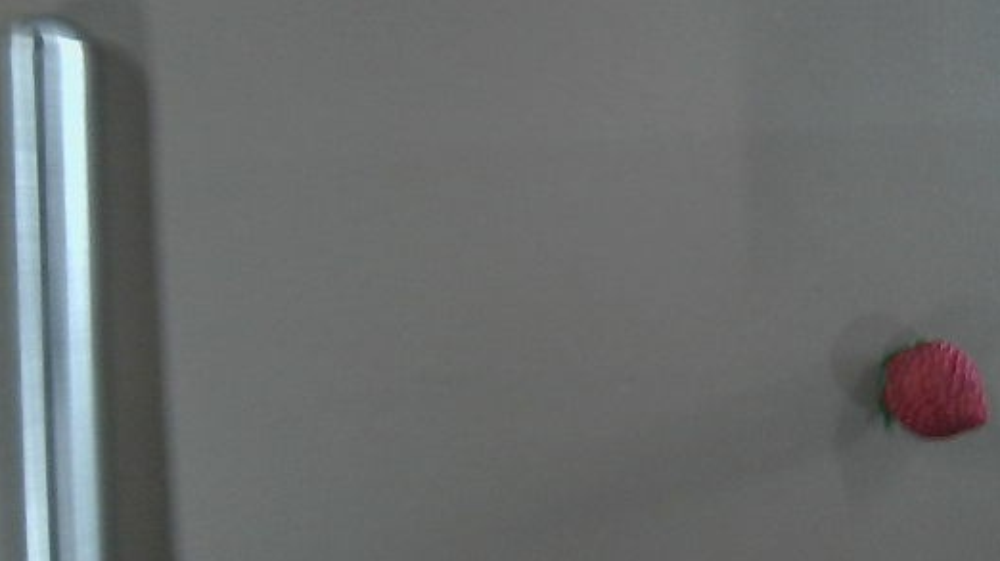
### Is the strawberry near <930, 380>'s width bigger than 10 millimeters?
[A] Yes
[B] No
[A]

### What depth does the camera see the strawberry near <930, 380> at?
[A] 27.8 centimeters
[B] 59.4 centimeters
[A]

